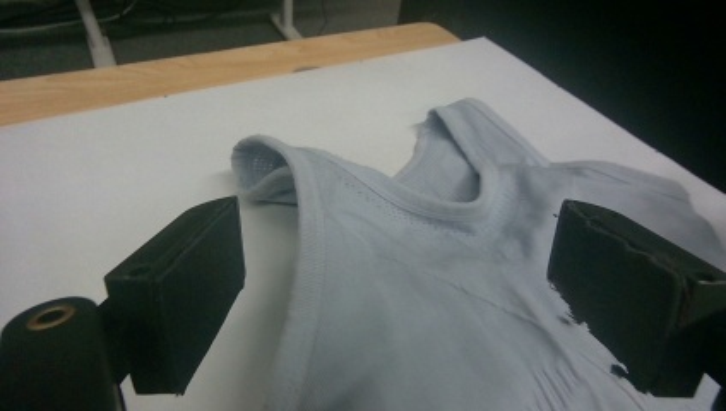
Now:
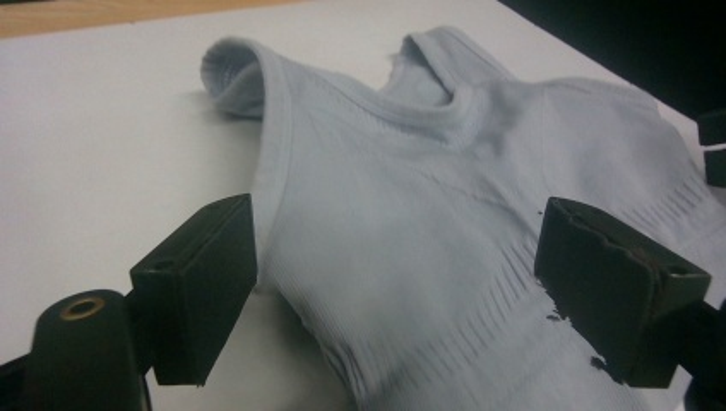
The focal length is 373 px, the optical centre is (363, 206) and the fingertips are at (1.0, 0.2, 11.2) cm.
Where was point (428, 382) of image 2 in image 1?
out of view
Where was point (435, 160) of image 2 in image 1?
[464, 266]
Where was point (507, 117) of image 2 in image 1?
[535, 209]
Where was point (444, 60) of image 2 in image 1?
[468, 136]
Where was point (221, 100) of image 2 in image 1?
[252, 192]
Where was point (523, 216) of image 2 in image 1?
[554, 337]
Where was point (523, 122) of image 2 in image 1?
[551, 217]
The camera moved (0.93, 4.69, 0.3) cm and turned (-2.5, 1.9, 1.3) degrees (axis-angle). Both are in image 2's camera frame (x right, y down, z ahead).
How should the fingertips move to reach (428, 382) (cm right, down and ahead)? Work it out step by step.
In image 1: out of view, so can't triangulate
Depth by eye: about 14.8 cm
Right of the camera = (x - centre x) * depth / focal length = (428 - 363) * 14.8 / 373 = 2.6 cm
Down from the camera = (y - centre y) * depth / focal length = (382 - 206) * 14.8 / 373 = 7.0 cm
From the fingertips = (right, down, depth) - fingertips = (2.6, 7.0, 14.8) - (1.0, 0.2, 11.2) = (1.6, 6.8, 3.6) cm
Would the fingertips close on that exact spot? no
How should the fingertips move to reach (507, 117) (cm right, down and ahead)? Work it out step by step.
In image 1: (535, 209)
Lens distortion: small
Without the rotation = (535, 209) rotated by (2.5, -1.9, -1.3) degrees = (520, 189)
Disparity in y = 189 - 117 = 72 px
Pixels from centre = 189 - 206 = -17 px
Depth = (focal length * move down - pixels from centre * move ahead) / disparity = (373 * 4.69 - (-17) * 0.3) / 72 = (1749.37 - (-5.1)) / 72 = 1754.47 / 72 = 24.4 cm
Right of the camera = (x - centre x) * depth / focal length = (507 - 363) * 24.4 / 373 = 9.4 cm
Down from the camera = (y - centre y) * depth / focal length = (117 - 206) * 24.4 / 373 = -5.8 cm
From the fingertips = (right, down, depth) - fingertips = (9.4, -5.8, 24.4) - (1.0, 0.2, 11.2) = (8.4, -6.0, 13.2) cm
Would the fingertips close on that exact spot? no
